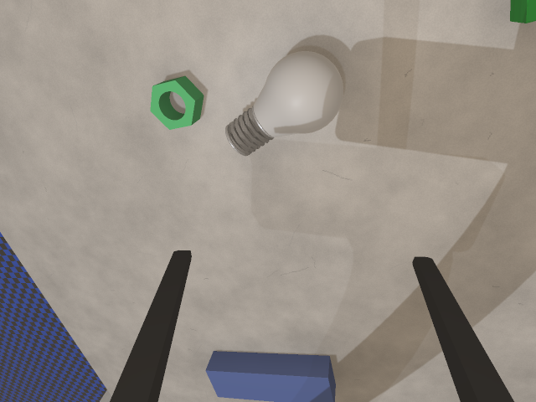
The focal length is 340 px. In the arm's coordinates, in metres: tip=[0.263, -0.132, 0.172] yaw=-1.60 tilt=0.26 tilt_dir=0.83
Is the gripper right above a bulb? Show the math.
Bulb: pixel (290, 102)
Spot straight below the gripper: (324, 149)
Error right in the image ~ -0.020 m
Error up in the image ~ 0.044 m
Image right, in the arm's axes = (cos(yaw), sin(yaw)) = (cos(-1.60), sin(-1.60)) = (-0.029, -1.000)
Image up, in the arm's axes = (-sin(yaw), cos(yaw)) = (1.000, -0.029)
Move = error right * image right + error up * image up = -0.020 * (-0.029, -1.000) + 0.044 * (1.000, -0.029) = (0.045, 0.019) m
Goal = tip + move = (0.263, -0.132) + (0.045, 0.019) = (0.308, -0.113) m
Distance to move = sqrt(0.045**2 + 0.019**2) = 0.049 m
Lined up (within 0.02 m)? 0.049 >= 0.02, so no
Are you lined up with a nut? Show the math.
Nut: pixel (167, 108)
Spot straight below the gripper: (324, 149)
Error right in the image ~ -0.118 m
Error up in the image ~ 0.024 m
Image right, in the arm's axes = (cos(yaw), sin(yaw)) = (cos(-1.60), sin(-1.60)) = (-0.029, -1.000)
Image up, in the arm's axes = (-sin(yaw), cos(yaw)) = (1.000, -0.029)
Move = error right * image right + error up * image up = -0.118 * (-0.029, -1.000) + 0.024 * (1.000, -0.029) = (0.027, 0.117) m
Goal = tip + move = (0.263, -0.132) + (0.027, 0.117) = (0.290, -0.015) m
Distance to move = sqrt(0.027**2 + 0.117**2) = 0.120 m
Lined up (within 0.02 m)? 0.120 >= 0.02, so no
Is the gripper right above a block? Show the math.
Block: pixel (272, 377)
Spot straight below the gripper: (324, 149)
Error right in the image ~ -0.027 m
Error up in the image ~ -0.248 m
Image right, in the arm's axes = (cos(yaw), sin(yaw)) = (cos(-1.60), sin(-1.60)) = (-0.029, -1.000)
Image up, in the arm's axes = (-sin(yaw), cos(yaw)) = (1.000, -0.029)
Move = error right * image right + error up * image up = -0.027 * (-0.029, -1.000) + (-0.248) * (1.000, -0.029) = (-0.247, 0.034) m
Goal = tip + move = (0.263, -0.132) + (-0.247, 0.034) = (0.016, -0.098) m
Distance to move = sqrt((-0.247)**2 + 0.034**2) = 0.249 m
Lined up (within 0.02 m)? 0.249 >= 0.02, so no
